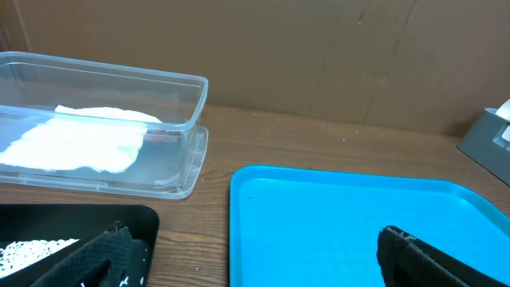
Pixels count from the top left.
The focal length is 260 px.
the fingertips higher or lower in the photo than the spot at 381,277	higher
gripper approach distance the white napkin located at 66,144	7.8 inches
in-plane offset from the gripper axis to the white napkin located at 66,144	8.7 inches left, then 2.4 inches down
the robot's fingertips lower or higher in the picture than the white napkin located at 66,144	lower
